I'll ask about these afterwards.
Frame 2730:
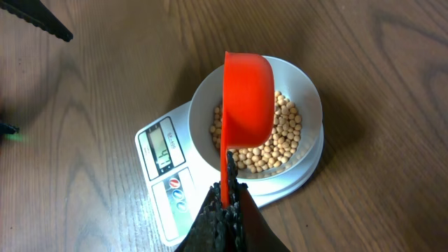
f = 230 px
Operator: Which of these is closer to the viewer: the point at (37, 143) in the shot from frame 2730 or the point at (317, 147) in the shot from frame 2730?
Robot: the point at (317, 147) in the shot from frame 2730
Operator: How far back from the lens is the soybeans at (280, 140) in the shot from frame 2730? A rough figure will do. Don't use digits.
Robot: twenty-two centimetres
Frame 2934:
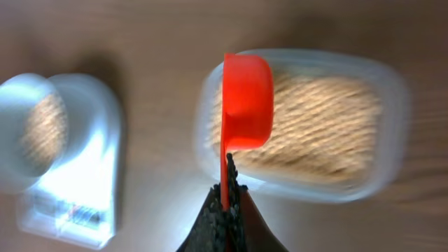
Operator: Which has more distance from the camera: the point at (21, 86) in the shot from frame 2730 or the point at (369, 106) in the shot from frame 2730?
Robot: the point at (21, 86) in the shot from frame 2730
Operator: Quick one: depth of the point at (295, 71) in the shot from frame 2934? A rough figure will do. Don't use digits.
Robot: twenty centimetres
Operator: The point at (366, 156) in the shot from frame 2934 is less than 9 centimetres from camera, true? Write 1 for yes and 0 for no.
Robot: 0
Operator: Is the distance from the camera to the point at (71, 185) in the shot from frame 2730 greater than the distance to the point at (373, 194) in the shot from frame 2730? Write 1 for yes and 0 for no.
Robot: 1
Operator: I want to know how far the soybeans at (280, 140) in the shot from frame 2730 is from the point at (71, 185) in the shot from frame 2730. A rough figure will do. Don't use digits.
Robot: thirty-one centimetres
